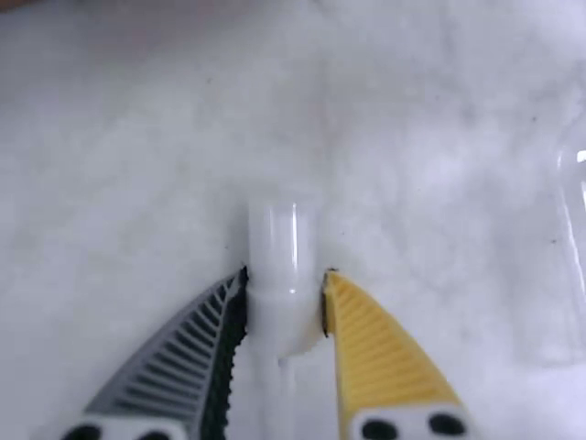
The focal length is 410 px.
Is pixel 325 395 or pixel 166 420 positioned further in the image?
pixel 325 395

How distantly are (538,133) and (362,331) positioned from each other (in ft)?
0.31

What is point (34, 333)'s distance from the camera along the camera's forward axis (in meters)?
0.12

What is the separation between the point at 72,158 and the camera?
11.9 centimetres

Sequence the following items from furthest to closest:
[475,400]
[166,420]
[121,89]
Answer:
[475,400] → [121,89] → [166,420]

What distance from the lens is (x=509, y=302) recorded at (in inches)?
5.68

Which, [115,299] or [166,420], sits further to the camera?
[115,299]

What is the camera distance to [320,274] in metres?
0.13

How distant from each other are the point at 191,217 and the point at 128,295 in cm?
3.0

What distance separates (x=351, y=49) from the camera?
0.13 m

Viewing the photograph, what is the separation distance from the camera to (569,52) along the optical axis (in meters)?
0.14

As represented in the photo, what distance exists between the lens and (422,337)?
0.464ft

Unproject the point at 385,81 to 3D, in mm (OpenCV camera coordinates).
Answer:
(29, -44, 129)

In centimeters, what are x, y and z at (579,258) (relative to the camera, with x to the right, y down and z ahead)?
(10.1, 1.3, 14.6)

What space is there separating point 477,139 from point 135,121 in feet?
0.35

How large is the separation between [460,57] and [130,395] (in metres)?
0.13

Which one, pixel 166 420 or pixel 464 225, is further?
pixel 464 225

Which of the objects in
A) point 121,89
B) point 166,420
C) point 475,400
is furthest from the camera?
point 475,400

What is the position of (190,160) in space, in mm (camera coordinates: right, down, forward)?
(-31, -18, 124)

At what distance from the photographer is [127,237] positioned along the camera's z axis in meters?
0.12

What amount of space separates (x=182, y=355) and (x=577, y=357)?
0.14m

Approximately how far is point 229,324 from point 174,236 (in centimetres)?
3.5

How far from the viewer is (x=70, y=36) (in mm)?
115
